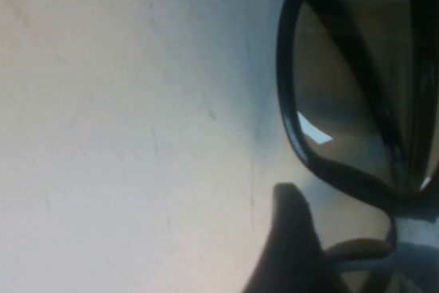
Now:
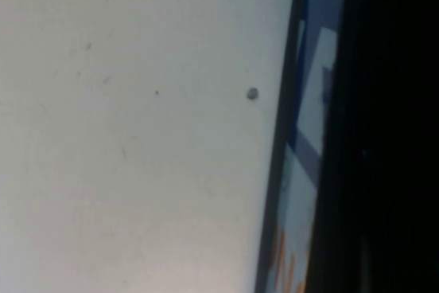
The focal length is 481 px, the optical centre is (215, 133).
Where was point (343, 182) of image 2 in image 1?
moved
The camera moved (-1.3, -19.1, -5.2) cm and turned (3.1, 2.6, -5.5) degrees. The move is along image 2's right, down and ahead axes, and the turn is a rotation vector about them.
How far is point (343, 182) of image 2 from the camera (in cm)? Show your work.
In image 1: it moved, so can't triangulate
Depth by eye ≈ 10.9 cm
